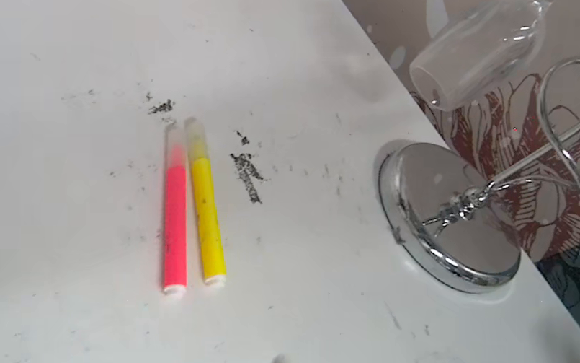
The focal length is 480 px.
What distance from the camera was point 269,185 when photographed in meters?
0.437

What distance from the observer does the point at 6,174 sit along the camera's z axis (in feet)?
0.965

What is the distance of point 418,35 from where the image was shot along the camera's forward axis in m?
0.700

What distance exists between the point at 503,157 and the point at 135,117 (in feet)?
1.500

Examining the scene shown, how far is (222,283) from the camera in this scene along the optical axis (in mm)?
354

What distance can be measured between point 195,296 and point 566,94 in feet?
1.513

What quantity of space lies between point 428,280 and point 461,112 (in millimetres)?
268

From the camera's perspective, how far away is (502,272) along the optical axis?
52.9 centimetres

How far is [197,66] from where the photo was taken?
459 millimetres

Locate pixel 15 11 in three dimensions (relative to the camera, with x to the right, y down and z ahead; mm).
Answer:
(-227, -136, 365)

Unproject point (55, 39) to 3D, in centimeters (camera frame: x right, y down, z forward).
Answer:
(-19.5, -11.4, 37.5)

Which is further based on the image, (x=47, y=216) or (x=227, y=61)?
(x=227, y=61)

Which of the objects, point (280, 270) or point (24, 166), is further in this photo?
point (280, 270)

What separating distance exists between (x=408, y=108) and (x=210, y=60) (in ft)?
0.835

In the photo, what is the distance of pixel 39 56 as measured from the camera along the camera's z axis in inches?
14.12

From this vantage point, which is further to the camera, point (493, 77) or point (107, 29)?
point (493, 77)

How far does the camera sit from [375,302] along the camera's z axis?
0.442m

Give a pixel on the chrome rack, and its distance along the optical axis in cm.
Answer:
(448,213), 52.3 cm
